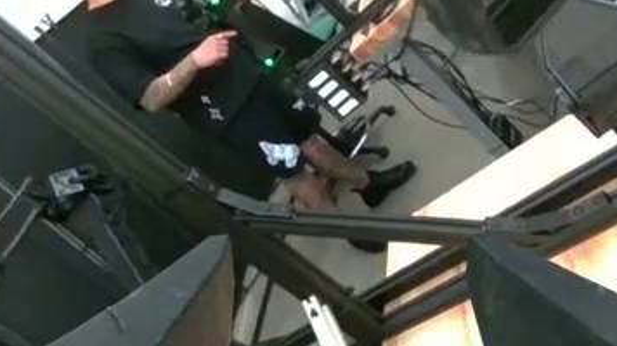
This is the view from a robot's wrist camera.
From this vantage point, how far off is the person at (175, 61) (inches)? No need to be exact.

That's 83in.

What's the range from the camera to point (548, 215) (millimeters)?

524mm, roughly.

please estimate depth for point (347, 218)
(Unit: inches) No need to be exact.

22in, roughly.

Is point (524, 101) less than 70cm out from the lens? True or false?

False.

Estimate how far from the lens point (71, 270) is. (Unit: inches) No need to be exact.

89in, roughly.

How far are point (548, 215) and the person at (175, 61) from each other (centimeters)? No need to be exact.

Roughly 180cm.

